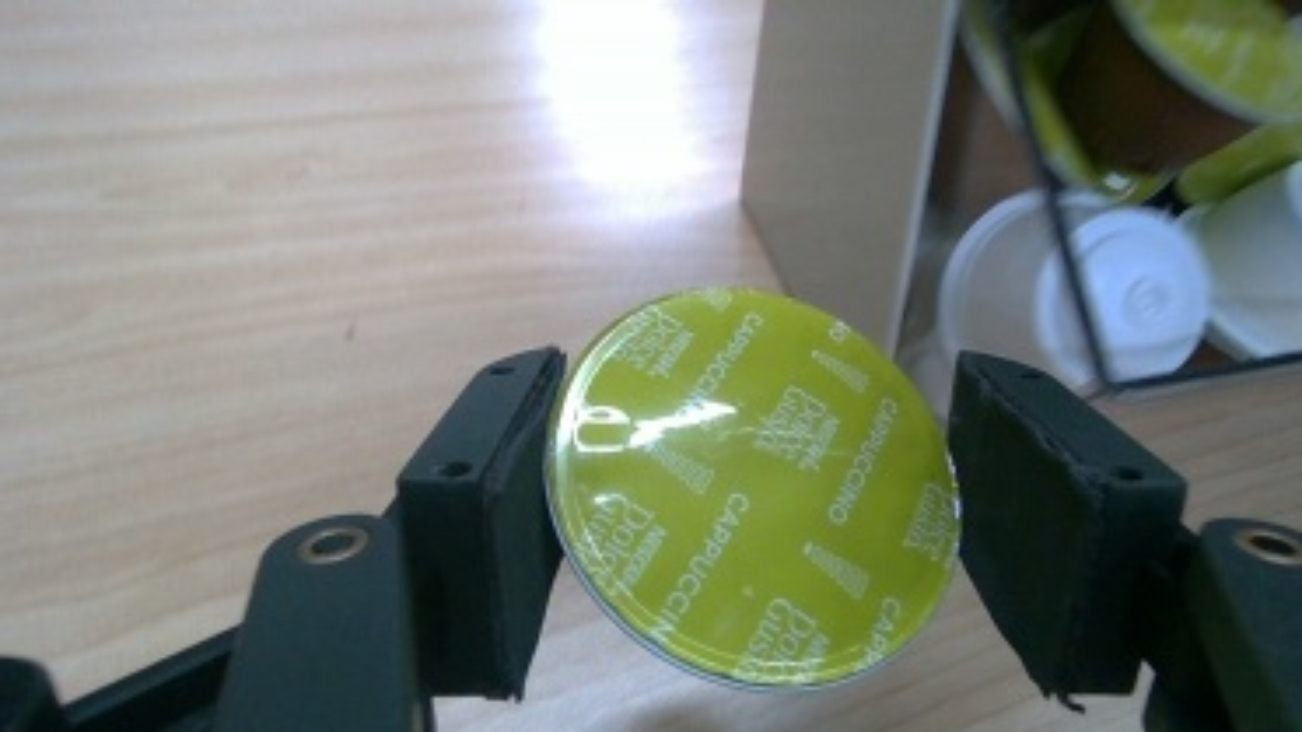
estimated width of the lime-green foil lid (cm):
5.1
